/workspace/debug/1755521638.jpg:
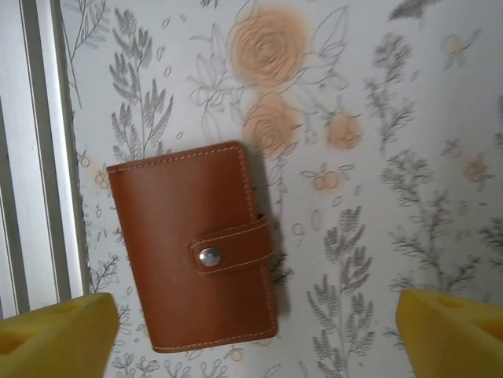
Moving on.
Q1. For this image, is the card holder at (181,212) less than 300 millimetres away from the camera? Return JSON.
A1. {"result": true}

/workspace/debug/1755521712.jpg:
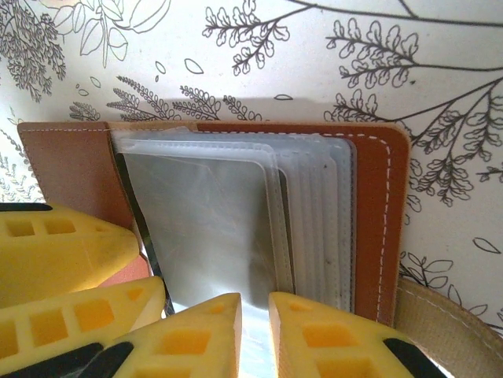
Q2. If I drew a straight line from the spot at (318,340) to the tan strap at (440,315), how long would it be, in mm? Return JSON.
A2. {"result_mm": 35}

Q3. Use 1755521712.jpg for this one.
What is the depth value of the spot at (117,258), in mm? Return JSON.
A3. {"result_mm": 130}

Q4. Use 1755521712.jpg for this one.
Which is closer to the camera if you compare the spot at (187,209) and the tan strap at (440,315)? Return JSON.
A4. {"result": "tan strap at (440,315)"}

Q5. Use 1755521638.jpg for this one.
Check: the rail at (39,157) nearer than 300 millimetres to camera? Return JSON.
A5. {"result": true}

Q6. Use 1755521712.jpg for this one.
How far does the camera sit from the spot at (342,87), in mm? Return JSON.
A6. {"result_mm": 71}

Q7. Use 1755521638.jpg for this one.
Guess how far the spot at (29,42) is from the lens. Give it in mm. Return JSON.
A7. {"result_mm": 169}

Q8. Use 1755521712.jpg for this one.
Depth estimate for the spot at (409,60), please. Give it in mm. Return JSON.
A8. {"result_mm": 62}

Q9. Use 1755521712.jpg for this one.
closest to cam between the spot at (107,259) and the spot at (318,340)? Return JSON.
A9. {"result": "spot at (318,340)"}

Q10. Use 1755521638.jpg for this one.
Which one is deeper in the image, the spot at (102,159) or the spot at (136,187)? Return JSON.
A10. {"result": "spot at (102,159)"}

